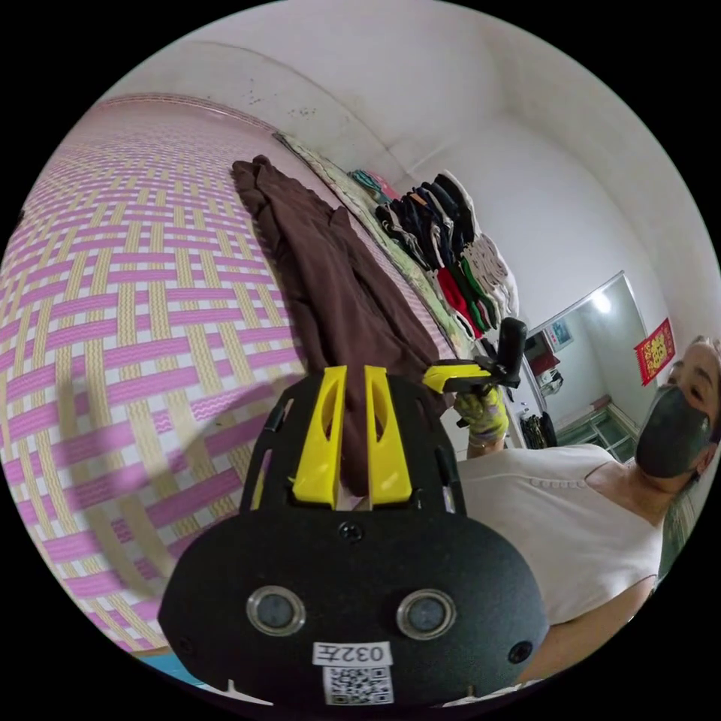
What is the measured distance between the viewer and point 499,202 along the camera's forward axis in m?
1.433

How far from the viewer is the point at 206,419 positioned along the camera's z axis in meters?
0.121

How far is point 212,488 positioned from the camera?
0.103m

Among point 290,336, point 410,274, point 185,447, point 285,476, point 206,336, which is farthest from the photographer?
point 410,274

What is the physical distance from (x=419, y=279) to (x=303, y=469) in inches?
35.33

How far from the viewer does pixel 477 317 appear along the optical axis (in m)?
0.865

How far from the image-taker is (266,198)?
0.272 metres

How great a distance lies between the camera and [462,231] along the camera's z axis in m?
0.939

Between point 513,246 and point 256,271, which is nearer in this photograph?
point 256,271

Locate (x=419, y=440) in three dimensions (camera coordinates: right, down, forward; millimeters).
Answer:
(22, 28, 79)

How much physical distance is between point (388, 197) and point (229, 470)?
7.431 feet

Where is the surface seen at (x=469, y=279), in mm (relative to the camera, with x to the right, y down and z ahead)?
(444, -371, 783)

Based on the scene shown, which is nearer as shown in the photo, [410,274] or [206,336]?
[206,336]

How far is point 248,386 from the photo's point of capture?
0.515 feet

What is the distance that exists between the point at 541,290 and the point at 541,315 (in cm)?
24.9

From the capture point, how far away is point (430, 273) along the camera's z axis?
2.971 feet

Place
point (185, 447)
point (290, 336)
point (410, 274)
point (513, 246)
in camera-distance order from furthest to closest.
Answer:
point (513, 246) > point (410, 274) > point (290, 336) > point (185, 447)

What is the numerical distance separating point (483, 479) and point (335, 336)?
0.300 meters

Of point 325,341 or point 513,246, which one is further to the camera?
point 513,246

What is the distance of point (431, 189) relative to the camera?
33.04 inches

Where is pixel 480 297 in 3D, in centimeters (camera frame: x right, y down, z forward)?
(48.0, -29.1, 77.3)

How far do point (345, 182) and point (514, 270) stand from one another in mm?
1679

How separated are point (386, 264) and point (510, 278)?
50.4 cm
